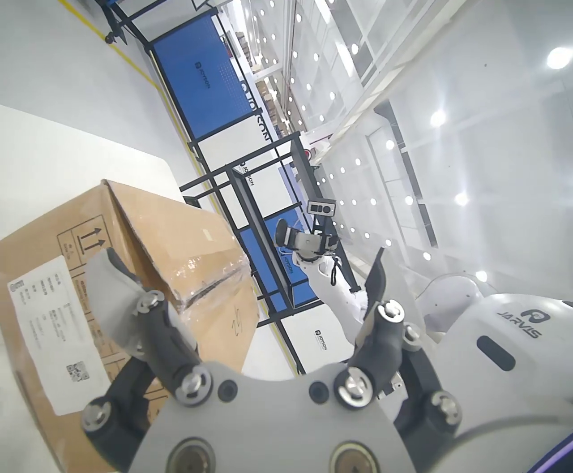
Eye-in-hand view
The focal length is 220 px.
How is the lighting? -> Bright, with many ceiling lights
Looking at this photo, what's the depth of pixel (351, 53)? -> 13 feet
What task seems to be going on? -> Robot handling a cardboard box
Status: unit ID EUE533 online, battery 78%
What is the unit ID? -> EUE533
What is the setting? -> A large indoor industrial or lab space
Let me know the depth of pixel (58, 36). -> 4 feet
